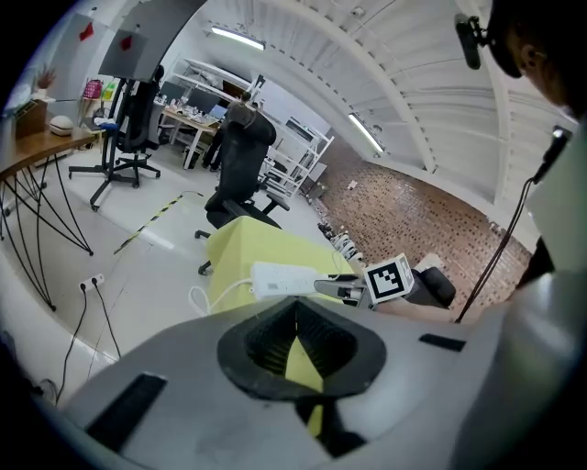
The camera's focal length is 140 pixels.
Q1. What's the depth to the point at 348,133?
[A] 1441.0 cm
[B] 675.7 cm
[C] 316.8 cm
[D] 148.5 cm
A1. [C]

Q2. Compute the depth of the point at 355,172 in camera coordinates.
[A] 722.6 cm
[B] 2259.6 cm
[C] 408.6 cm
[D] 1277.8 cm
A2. [C]

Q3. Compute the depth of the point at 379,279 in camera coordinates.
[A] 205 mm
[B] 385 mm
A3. [A]

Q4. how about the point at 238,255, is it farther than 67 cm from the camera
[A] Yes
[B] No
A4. [B]

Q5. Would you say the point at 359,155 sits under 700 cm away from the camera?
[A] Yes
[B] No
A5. [A]

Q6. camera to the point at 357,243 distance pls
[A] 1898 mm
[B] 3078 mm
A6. [B]

